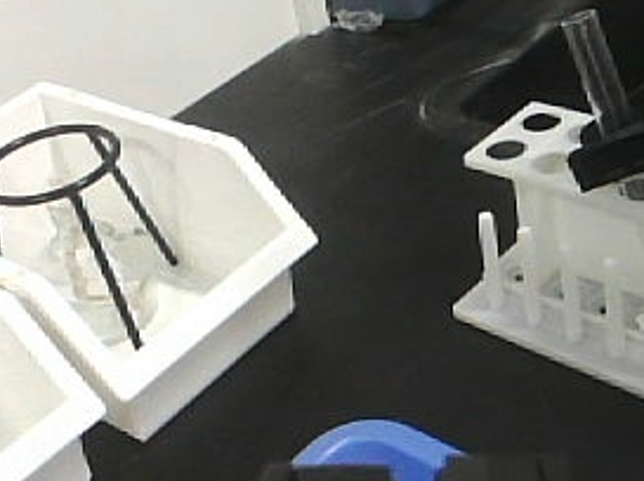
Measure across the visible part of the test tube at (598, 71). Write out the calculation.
Physical span ≈ 6.0 cm
Opposite edges: (577, 12), (618, 128)
Span in the image = √((618 − 577)² + (128 − 12)²) = 123 px
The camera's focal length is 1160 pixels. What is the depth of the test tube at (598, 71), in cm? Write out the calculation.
Distance = focal length × physical span ÷ span in the image = 1160 × 6.0 ÷ 123 = 56.6 cm
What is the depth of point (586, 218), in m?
0.624
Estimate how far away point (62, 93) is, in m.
0.762
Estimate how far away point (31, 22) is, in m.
0.827
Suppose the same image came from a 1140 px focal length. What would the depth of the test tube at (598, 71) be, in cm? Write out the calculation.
Distance = focal length × physical span ÷ span in the image = 1140 × 6.0 ÷ 123 = 55.6 cm
